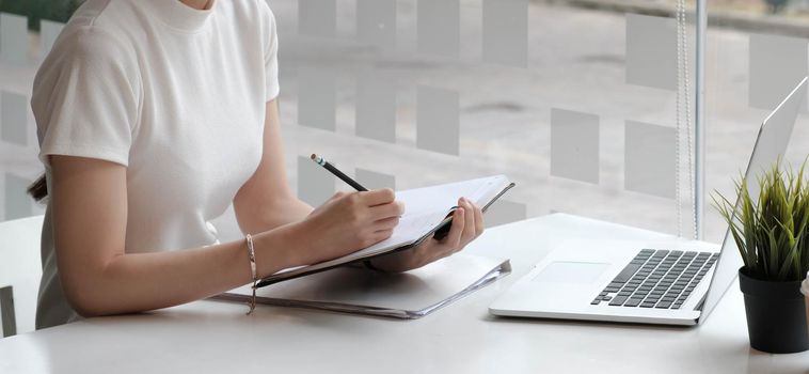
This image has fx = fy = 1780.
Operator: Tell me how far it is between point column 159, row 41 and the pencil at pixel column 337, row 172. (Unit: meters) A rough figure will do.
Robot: Around 0.3 metres, point to point.
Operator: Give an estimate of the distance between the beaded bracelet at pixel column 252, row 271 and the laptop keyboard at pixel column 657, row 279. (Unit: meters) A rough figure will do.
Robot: Somewhere around 0.6 metres.
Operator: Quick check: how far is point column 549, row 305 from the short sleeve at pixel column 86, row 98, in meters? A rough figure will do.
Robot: Looks like 0.7 metres.
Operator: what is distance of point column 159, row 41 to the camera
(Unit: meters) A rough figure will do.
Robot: That's 2.6 metres.
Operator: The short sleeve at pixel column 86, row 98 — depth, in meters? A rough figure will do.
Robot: Approximately 2.4 metres.
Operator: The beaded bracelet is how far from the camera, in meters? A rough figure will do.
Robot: It's about 2.4 metres away.
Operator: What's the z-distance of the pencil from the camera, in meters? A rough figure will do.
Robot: The pencil sits about 2.5 metres away.
